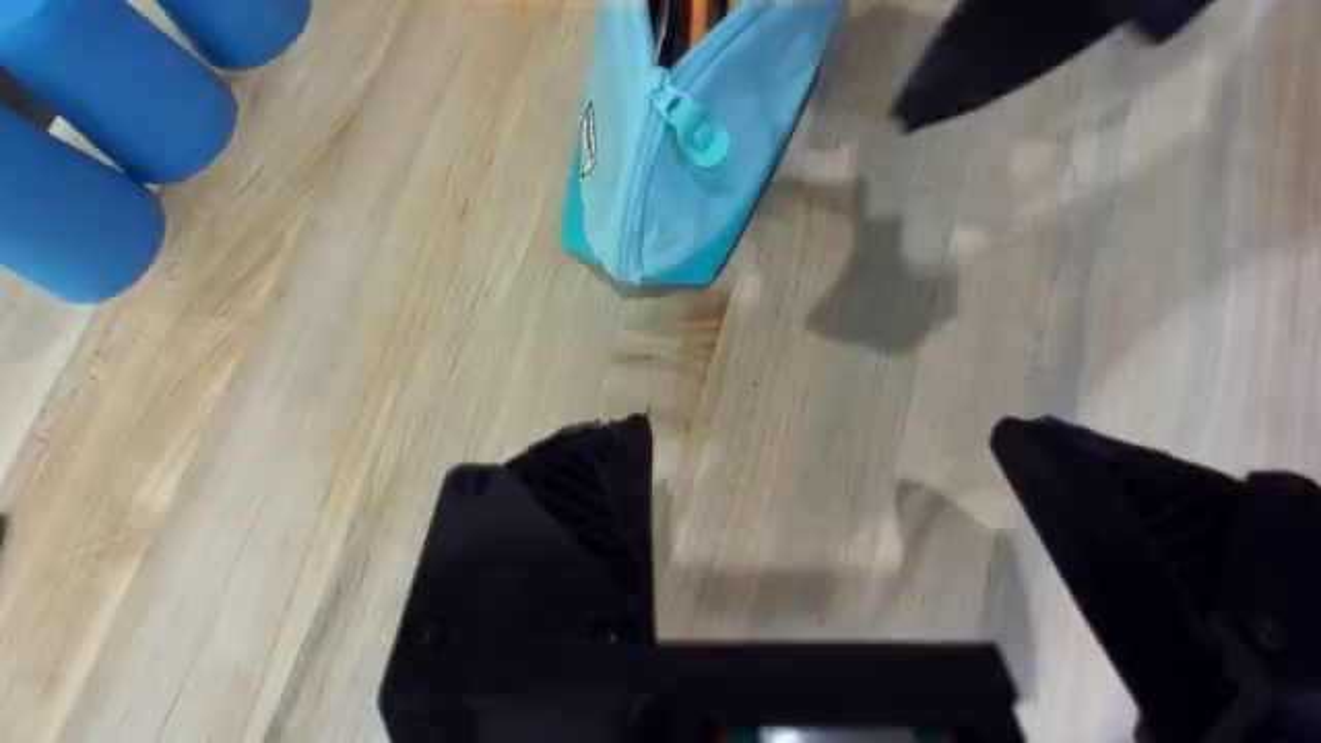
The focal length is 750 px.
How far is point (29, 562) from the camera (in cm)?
35.8
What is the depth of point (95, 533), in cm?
35.9
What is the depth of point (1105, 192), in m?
0.355
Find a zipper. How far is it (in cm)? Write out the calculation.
Position in the image: (675, 110)
Endpoints: (644, 126), (728, 149)
Size in the image = √((728 - 644)² + (149 - 126)²) = 87 px
Physical size ≈ 3.6 cm
Distance from the camera = focal length × physical size / size in the image = 750 × 3.6 / 87 = 31.0 cm
